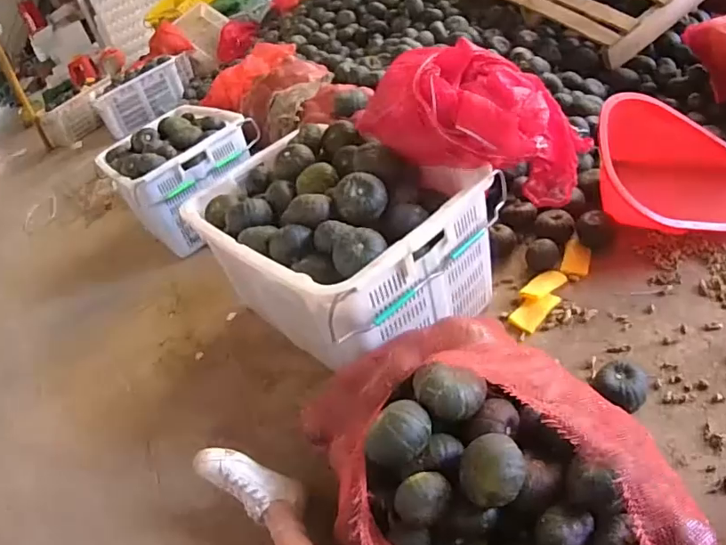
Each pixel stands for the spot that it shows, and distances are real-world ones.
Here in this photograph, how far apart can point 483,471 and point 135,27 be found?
15.068ft

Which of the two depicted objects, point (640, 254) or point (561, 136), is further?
point (640, 254)

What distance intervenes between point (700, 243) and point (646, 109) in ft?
1.126

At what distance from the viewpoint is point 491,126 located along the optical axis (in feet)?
3.235

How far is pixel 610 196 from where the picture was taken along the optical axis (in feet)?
3.997

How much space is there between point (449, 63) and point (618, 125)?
0.437 m

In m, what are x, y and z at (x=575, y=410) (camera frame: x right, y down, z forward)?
(0.332, 0.211, 0.788)

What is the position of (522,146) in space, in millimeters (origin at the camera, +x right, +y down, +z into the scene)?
(306, -240, 998)

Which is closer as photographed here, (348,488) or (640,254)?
(348,488)

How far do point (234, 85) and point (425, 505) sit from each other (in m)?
1.766

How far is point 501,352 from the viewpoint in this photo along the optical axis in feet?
2.840

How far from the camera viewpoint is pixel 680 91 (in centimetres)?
150.3

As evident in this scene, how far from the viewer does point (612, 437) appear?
0.783 m

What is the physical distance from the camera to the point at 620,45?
1.597 metres

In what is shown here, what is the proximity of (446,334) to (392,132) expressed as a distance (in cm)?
43.6

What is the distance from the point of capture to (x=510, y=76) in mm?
1037

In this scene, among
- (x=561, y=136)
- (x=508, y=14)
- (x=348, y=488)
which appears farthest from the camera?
(x=508, y=14)

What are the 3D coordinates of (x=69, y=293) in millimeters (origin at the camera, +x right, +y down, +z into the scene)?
(-1007, 69, 1693)

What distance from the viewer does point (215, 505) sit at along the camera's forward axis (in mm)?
1003

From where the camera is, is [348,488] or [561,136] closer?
[348,488]

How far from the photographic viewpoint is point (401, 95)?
3.488ft

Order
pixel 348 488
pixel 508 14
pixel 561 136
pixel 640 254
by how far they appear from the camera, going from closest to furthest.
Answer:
1. pixel 348 488
2. pixel 561 136
3. pixel 640 254
4. pixel 508 14

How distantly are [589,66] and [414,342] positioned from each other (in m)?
1.338
